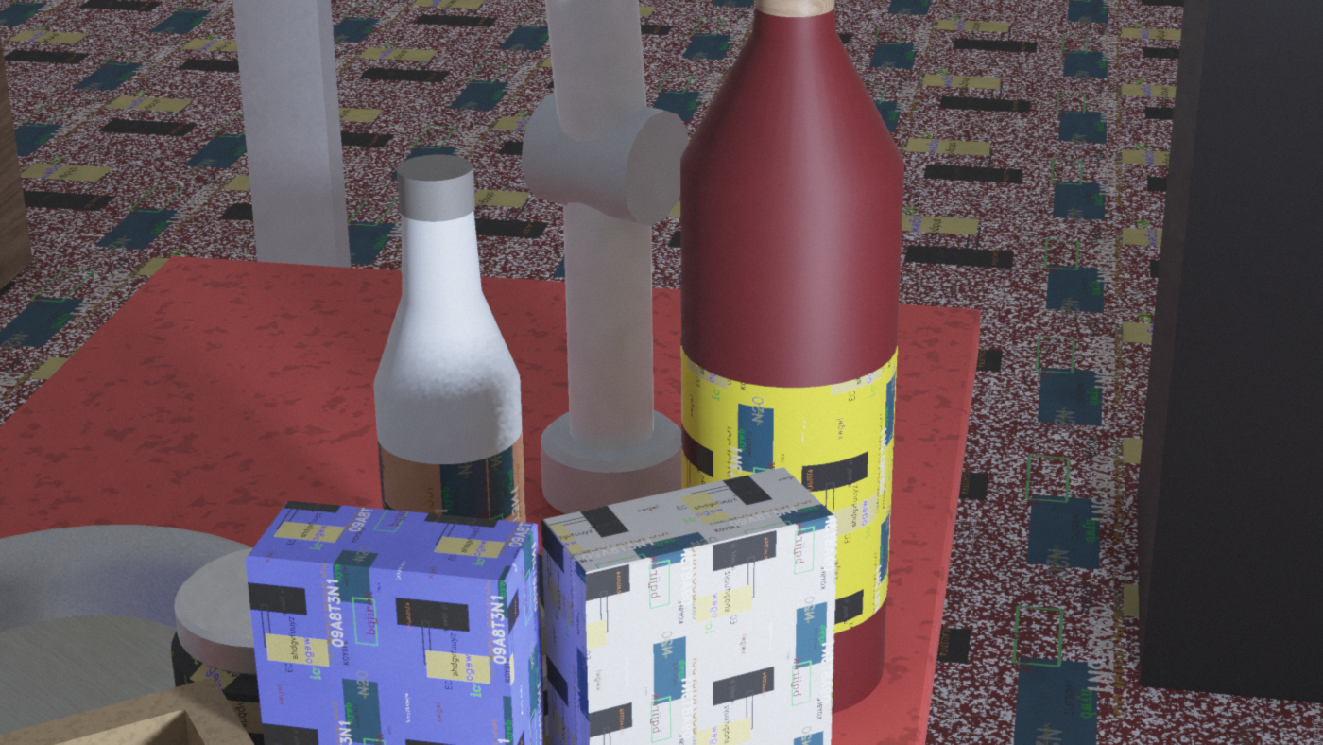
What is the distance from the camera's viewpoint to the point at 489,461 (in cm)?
89.6

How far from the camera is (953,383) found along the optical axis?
3.991 ft

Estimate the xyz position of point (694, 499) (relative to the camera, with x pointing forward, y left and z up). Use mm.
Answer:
(721, -11, -42)

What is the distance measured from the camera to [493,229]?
10.045 feet

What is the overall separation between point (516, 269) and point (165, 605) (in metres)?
1.946

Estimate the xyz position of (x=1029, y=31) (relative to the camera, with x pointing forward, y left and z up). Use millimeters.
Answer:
(3885, -649, 601)

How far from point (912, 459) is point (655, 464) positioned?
14.9cm

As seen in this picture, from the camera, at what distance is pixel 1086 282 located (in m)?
2.876

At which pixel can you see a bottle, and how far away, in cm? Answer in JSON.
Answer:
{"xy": [798, 301], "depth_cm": 84.3}

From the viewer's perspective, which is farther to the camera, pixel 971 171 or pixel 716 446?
pixel 971 171

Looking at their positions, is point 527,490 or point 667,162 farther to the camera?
point 527,490

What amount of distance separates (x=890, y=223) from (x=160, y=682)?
372 mm

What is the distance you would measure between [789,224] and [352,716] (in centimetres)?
25.7

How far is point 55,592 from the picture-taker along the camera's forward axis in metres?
1.006

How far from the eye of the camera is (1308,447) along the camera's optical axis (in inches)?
74.43

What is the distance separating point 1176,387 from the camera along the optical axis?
6.198 feet

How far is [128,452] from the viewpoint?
115.1 centimetres

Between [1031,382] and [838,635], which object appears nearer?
[838,635]
